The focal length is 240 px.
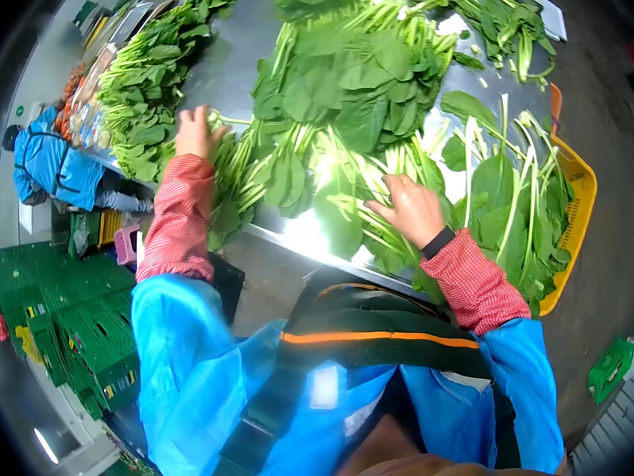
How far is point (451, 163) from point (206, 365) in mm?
532

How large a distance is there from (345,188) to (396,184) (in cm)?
15.5

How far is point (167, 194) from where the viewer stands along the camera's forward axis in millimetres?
343

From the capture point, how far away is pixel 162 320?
0.717ft

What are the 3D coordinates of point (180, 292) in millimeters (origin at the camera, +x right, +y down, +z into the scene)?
(-166, 65, 256)

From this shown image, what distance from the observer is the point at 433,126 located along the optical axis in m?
0.49

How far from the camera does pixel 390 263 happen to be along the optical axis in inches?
19.26

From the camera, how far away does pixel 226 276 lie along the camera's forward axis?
1485 mm

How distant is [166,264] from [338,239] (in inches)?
12.86

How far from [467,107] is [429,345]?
0.49m

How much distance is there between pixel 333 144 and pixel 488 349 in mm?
462

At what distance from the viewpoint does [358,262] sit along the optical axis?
1.731 ft

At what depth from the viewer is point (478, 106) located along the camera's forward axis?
0.40 m

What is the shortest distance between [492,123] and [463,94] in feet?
0.31

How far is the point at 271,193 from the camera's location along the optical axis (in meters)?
0.49

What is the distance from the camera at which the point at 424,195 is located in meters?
0.34

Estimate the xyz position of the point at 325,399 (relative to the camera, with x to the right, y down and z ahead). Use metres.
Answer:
(0.006, 0.134, 0.171)

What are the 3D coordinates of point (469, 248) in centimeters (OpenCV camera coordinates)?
(21.1, 1.5, 29.0)
